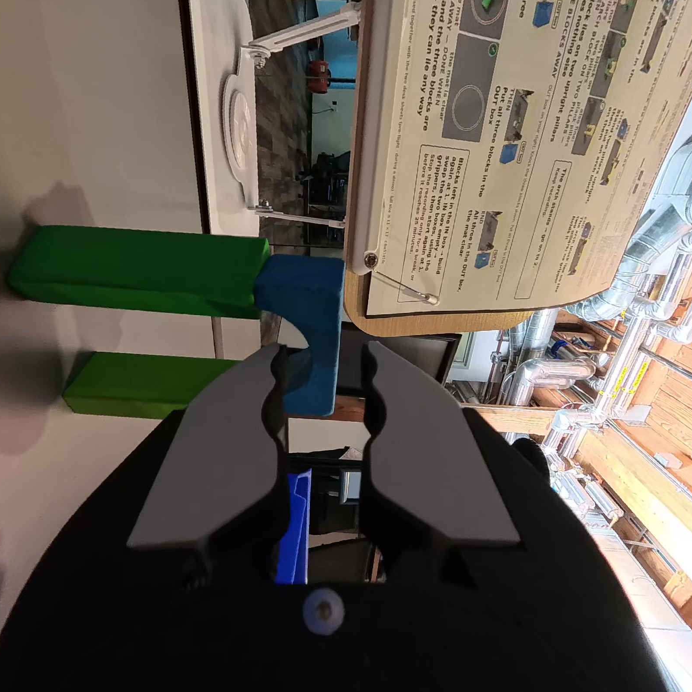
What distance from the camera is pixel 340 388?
0.981 m

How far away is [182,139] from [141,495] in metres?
0.262

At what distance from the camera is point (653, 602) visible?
6.778 ft

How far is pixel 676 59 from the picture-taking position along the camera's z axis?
368 mm

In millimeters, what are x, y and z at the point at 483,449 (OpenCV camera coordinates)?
(32, 25, 83)

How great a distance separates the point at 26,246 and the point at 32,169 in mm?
30

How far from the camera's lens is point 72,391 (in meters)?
0.148

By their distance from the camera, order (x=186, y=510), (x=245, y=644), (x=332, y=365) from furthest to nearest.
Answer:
(x=332, y=365) > (x=186, y=510) > (x=245, y=644)

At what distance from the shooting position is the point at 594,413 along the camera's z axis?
277.8 centimetres

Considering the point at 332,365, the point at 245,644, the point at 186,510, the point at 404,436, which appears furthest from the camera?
the point at 332,365

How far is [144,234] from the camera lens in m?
0.133

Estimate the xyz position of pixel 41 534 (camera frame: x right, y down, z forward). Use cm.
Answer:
(-13.0, 8.1, 13.8)

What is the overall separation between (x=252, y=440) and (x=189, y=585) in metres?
0.032

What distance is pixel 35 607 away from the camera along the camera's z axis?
4.9 centimetres

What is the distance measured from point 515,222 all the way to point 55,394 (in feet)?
1.226

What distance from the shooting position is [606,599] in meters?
0.055

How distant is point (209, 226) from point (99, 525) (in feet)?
0.917

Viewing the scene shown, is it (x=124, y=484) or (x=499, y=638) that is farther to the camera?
(x=124, y=484)

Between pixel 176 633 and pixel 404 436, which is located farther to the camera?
pixel 404 436

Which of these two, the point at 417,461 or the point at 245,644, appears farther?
the point at 417,461

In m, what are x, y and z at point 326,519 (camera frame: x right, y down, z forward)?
(-0.173, 1.510, 2.902)

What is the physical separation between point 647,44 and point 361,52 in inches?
10.30

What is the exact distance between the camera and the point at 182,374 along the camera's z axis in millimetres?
160
